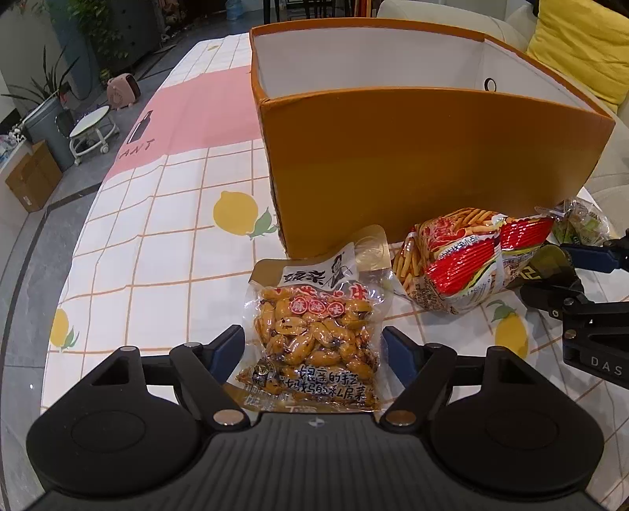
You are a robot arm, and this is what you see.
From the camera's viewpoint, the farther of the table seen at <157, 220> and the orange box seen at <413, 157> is the table.
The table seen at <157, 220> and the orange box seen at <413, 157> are 20 centimeters apart.
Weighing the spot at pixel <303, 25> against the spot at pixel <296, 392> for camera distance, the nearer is the spot at pixel <296, 392>.
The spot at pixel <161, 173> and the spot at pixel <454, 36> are 37 centimeters apart.
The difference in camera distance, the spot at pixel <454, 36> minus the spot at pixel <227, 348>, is 12 centimeters.
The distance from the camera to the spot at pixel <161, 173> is 26 centimeters.
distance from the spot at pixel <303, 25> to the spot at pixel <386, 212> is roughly 22 centimeters
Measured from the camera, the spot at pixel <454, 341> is 16 centimeters away.
